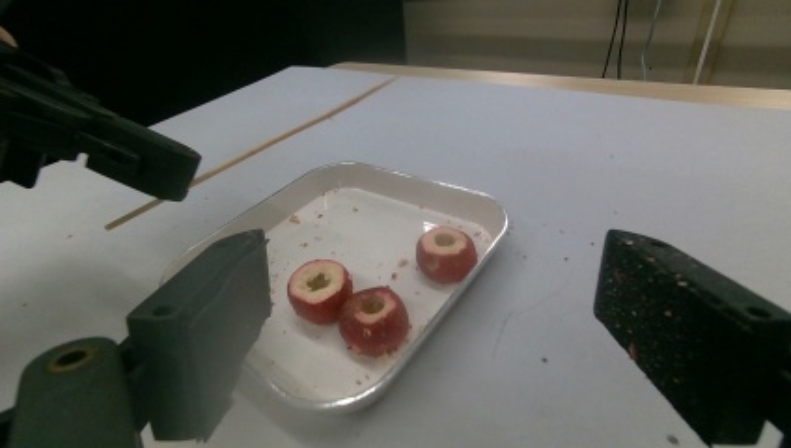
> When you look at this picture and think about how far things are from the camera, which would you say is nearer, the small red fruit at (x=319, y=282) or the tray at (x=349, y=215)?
the small red fruit
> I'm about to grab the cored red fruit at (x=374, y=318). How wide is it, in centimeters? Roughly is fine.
around 3 cm
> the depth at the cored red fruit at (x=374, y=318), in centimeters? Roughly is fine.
around 17 cm
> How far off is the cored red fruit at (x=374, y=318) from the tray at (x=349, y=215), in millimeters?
around 109 mm
